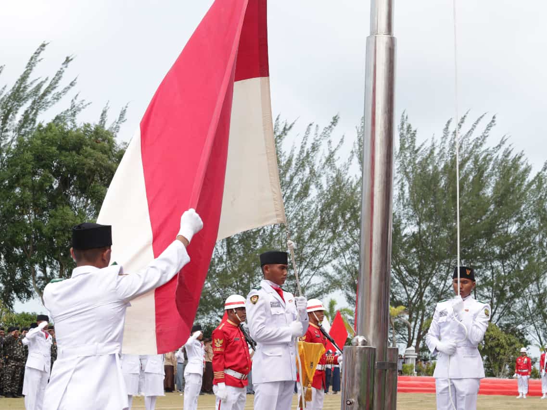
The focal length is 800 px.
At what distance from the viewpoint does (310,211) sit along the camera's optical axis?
142ft

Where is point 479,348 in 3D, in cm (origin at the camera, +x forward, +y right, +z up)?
(3830, 983, -685)

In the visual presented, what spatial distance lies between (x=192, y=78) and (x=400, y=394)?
22.6 metres

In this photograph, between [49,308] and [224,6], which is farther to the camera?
[224,6]

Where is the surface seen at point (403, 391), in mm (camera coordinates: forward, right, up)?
(27961, 4536, -6494)

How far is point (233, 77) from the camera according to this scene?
512 centimetres

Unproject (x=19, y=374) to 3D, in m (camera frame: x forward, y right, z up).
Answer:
(20.58, -6.52, -4.36)

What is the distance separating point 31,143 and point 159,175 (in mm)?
27127

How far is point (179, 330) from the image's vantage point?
14.6ft

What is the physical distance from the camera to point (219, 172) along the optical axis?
486 centimetres

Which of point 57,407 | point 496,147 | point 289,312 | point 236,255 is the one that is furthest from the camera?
point 496,147

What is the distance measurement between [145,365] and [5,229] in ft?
61.0

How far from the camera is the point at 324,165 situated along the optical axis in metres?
44.0

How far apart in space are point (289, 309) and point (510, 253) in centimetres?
4012

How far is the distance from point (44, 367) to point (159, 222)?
10.6 meters

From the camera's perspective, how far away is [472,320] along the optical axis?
27.7 ft

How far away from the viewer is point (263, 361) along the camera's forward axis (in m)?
7.38

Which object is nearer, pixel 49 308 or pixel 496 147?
pixel 49 308

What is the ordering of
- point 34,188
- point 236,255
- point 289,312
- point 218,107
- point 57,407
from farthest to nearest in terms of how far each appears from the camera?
point 236,255, point 34,188, point 289,312, point 218,107, point 57,407

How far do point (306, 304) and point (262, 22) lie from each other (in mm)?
2572

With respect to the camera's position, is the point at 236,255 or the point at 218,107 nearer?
the point at 218,107

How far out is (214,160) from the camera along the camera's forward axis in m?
4.81

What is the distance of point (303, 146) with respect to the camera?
43.4 meters
